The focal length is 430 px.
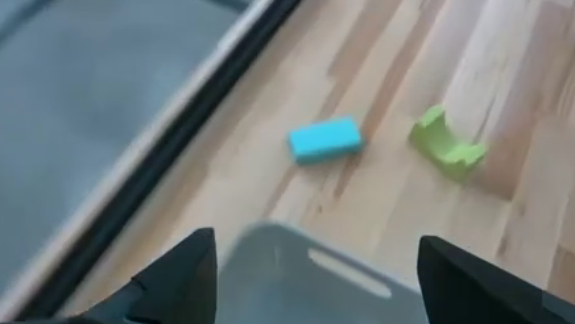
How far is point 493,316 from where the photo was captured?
7.0cm

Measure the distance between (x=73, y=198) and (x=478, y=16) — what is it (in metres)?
1.23

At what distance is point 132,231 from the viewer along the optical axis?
34.6 cm

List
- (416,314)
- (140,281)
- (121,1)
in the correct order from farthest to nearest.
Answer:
(121,1) > (416,314) > (140,281)

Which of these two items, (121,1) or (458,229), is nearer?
(458,229)

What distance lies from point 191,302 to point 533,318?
0.06 meters

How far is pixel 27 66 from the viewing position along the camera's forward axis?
62.47 inches

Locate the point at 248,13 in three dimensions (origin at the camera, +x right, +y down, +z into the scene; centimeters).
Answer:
(-4.1, -15.9, 47.0)

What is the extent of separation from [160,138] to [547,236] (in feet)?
1.12

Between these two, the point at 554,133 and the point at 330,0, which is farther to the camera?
the point at 330,0

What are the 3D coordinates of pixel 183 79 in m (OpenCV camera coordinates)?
(-0.367, -0.292, 1.552)

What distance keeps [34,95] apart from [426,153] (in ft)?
5.02

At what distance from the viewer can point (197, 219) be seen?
35.2cm

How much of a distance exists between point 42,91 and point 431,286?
1.71 meters

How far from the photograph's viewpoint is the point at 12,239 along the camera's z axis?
124.6cm

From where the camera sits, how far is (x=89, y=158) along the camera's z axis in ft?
4.53

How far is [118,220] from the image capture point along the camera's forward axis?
13.49 inches

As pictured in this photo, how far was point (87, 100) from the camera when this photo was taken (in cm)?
150.6

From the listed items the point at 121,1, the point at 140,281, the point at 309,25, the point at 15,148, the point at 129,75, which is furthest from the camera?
the point at 121,1

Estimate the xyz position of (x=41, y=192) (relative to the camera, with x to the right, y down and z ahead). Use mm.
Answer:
(-751, 96, 1321)

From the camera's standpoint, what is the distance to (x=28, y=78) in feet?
5.11

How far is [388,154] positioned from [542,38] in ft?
0.80

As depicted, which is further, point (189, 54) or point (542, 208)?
point (189, 54)
